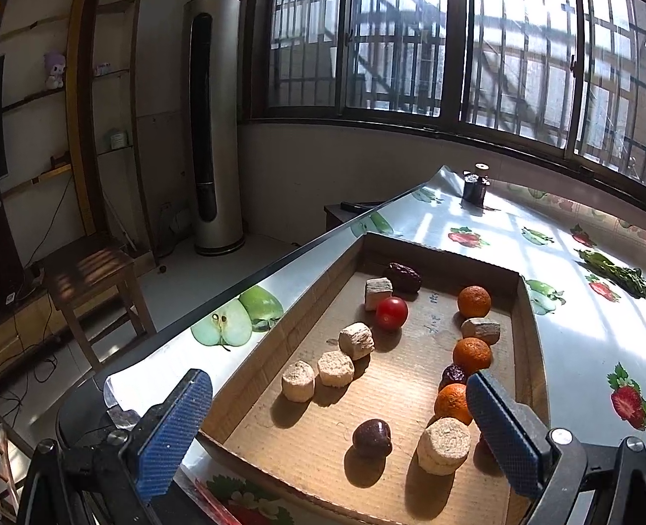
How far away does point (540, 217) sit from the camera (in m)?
0.60

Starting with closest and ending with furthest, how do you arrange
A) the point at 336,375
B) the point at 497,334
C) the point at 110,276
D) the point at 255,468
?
the point at 255,468 < the point at 336,375 < the point at 497,334 < the point at 110,276

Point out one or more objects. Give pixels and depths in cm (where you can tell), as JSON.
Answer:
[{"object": "wooden stool", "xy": [94, 280], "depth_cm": 83.4}, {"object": "dark jar", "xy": [475, 187], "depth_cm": 63.6}, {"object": "red tomato", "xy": [391, 313], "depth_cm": 25.5}, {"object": "table", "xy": [602, 324]}, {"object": "shallow cardboard tray", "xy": [531, 344], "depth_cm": 21.3}, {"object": "tall tower fan", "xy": [212, 122], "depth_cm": 155.6}]

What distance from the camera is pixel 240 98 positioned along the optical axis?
1.80 metres

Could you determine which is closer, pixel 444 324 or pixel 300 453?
pixel 300 453

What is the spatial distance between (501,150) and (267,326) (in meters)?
1.30

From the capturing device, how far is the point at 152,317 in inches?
55.43

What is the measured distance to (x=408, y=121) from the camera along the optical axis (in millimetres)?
1422

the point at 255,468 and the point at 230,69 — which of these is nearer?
the point at 255,468

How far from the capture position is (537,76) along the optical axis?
3.138 feet

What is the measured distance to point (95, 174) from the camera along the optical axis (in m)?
1.33

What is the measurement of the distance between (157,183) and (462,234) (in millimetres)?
1791

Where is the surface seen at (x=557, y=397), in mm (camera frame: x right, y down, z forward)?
(206, 117, 188)

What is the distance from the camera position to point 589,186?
35.47 inches

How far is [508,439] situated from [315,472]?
13.3 centimetres

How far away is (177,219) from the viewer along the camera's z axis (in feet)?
6.16

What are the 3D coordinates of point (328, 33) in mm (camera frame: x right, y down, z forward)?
(10, -1362, 1421)

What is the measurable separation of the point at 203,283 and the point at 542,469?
5.920ft
